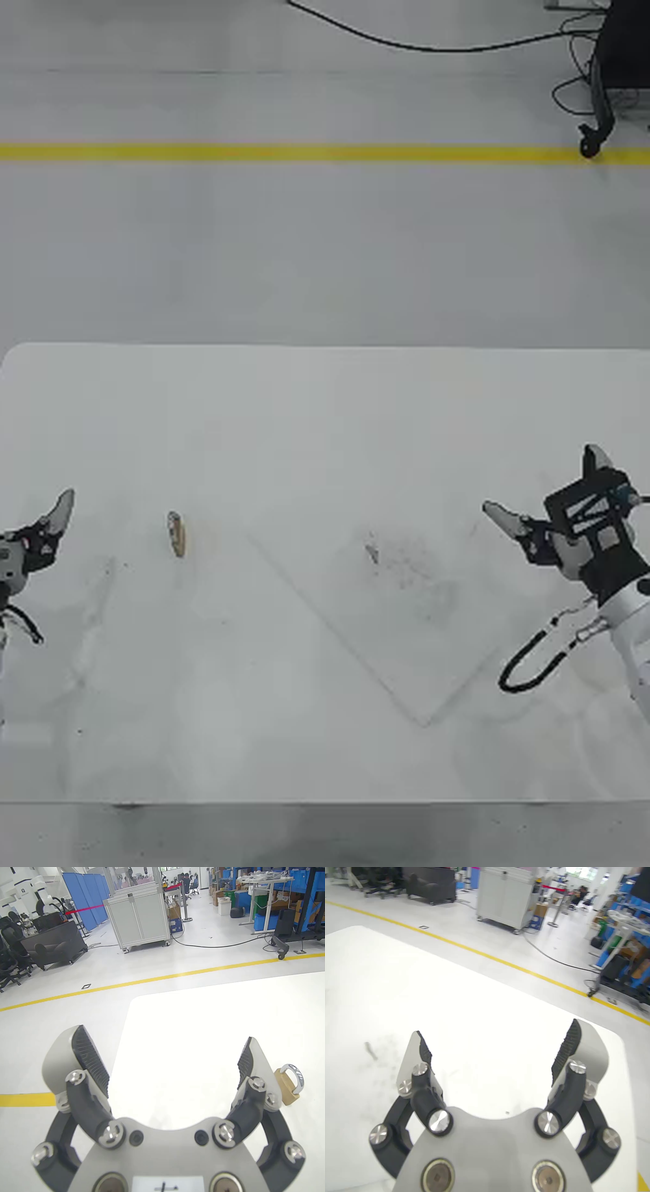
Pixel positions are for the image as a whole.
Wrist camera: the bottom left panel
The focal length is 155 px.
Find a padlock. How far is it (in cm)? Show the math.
Pixel: (288, 1086)
Edge pixels: (285, 1064), (296, 1100)
Apparent size = √((296 - 285)² + (1100 - 1064)²) = 38 px
Actual size ≈ 4.9 cm
Distance = focal length × actual size / apparent size = 155 × 4.9 / 38 = 20.0 cm
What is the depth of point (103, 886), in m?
5.158
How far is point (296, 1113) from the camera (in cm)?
20.7
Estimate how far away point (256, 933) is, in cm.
241.1
